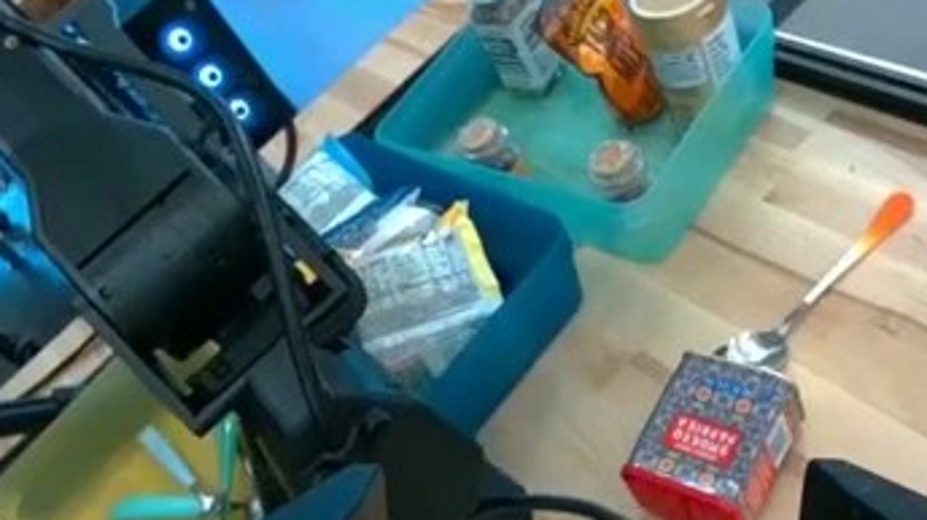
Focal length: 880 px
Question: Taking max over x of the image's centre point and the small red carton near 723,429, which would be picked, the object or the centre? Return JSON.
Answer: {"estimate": "the object"}

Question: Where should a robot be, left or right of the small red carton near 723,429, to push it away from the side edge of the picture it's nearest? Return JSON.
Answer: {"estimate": "right"}

